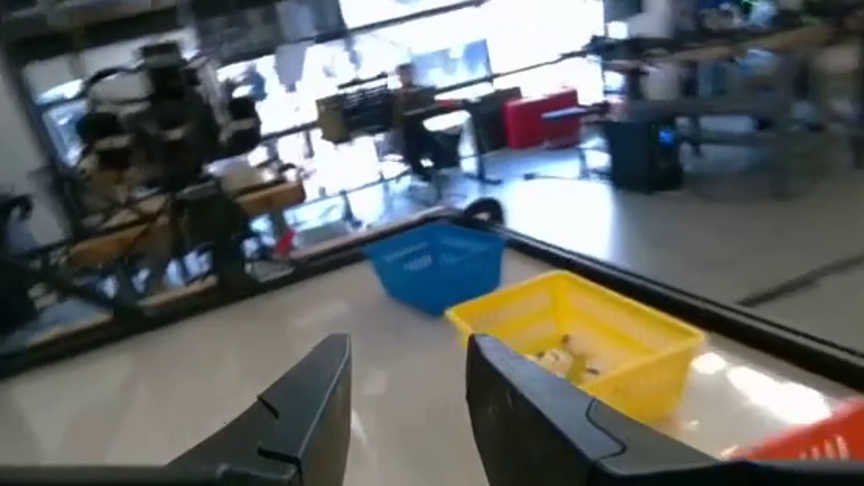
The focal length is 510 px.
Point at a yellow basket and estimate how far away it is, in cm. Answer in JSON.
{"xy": [643, 343], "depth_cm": 34.9}
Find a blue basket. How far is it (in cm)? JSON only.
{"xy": [425, 270], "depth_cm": 51.8}
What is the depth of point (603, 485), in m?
0.058
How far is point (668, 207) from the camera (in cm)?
268.1
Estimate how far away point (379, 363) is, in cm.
46.6
